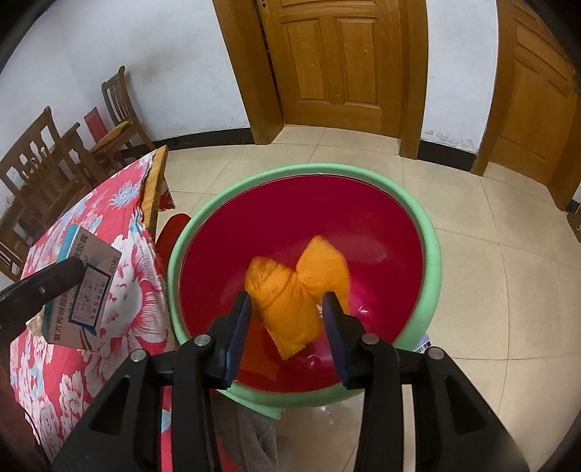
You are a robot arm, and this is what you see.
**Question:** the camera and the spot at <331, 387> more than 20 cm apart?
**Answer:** No

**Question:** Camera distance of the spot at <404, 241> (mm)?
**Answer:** 189 mm

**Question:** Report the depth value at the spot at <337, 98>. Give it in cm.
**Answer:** 112.9 cm

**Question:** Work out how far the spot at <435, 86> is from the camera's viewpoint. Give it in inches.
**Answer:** 26.0 in

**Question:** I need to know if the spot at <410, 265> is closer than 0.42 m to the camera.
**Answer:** Yes

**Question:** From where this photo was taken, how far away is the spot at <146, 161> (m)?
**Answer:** 0.329 m

